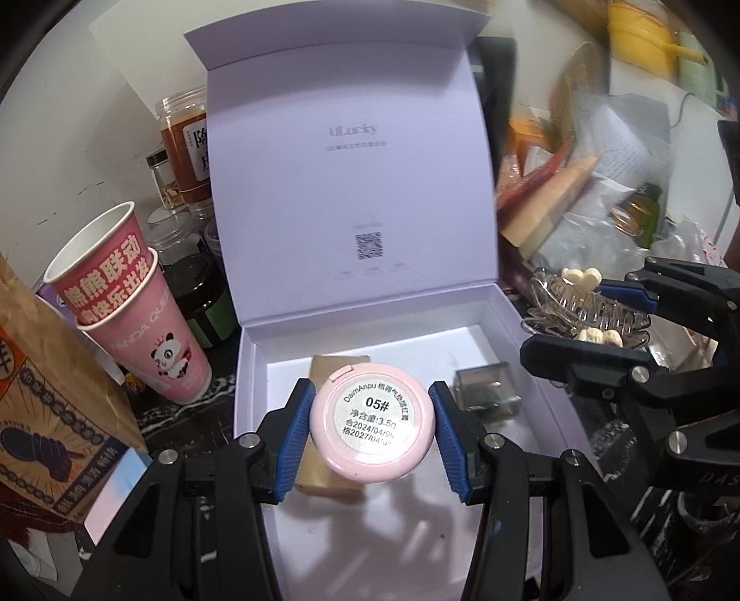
The image puts the surface at (278, 214) at a depth of 19 centimeters.
Along the camera's viewing axis, the surface at (192, 405) is 22 centimeters out.
Straight-line distance, the surface at (364, 479) to the surface at (264, 296): 16 centimeters.
Ranking the surface at (211, 175) and the surface at (549, 213) by depth, the farther comes out as the surface at (549, 213).
The camera is separated from the surface at (264, 296) by 21 centimeters.
Between the surface at (377, 339) and the surface at (364, 479), the one closer to the camera is the surface at (364, 479).
Measured point to point, the surface at (192, 405) and the surface at (377, 339) are 19 centimeters apart.
As the crow flies, the surface at (211, 175) to the surface at (278, 214) is 6 centimeters.
